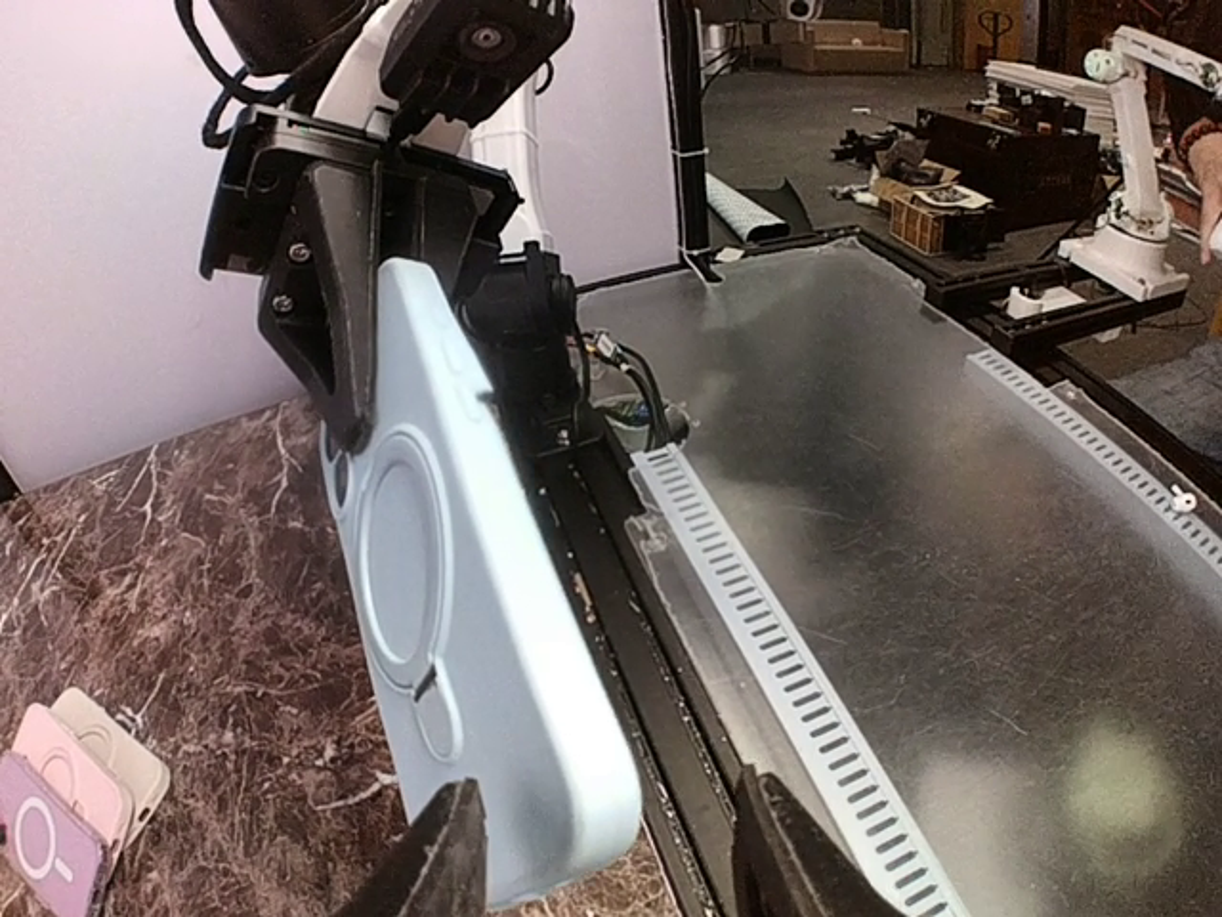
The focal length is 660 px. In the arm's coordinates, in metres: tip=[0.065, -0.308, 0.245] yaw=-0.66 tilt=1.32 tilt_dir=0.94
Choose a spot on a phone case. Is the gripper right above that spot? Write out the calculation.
Phone case: at (138, 768)
Spot straight below the gripper: (611, 809)
Error right in the picture ≈ -0.333 m
Error up in the picture ≈ 0.091 m
Picture right, in the arm's axes = (cos(yaw), sin(yaw)) = (cos(-0.66), sin(-0.66)) = (0.790, -0.613)
Picture up, in the arm's axes = (-sin(yaw), cos(yaw)) = (0.613, 0.790)
Move = error right × picture right + error up × picture up = -0.333 × (0.790, -0.613) + 0.091 × (0.613, 0.790) = (-0.207, 0.276) m
New position = tip + move = (0.065, -0.308) + (-0.207, 0.276) = (-0.142, -0.032) m
Distance to move = √((-0.207)² + 0.276²) = 0.345 m
Lined up (within 0.02 m)? 0.345 ≥ 0.02, so no
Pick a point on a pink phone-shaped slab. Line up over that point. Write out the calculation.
Pink phone-shaped slab: at (90, 791)
Spot straight below the gripper: (611, 809)
Error right in the picture ≈ -0.348 m
Error up in the picture ≈ 0.060 m
Picture right, in the arm's axes = (cos(yaw), sin(yaw)) = (cos(-0.66), sin(-0.66)) = (0.790, -0.613)
Picture up, in the arm's axes = (-sin(yaw), cos(yaw)) = (0.613, 0.790)
Move = error right × picture right + error up × picture up = -0.348 × (0.790, -0.613) + 0.060 × (0.613, 0.790) = (-0.238, 0.261) m
New position = tip + move = (0.065, -0.308) + (-0.238, 0.261) = (-0.173, -0.047) m
Distance to move = √((-0.238)² + 0.261²) = 0.353 m
Lined up before the move (within 0.02 m)? 0.353 ≥ 0.02, so no
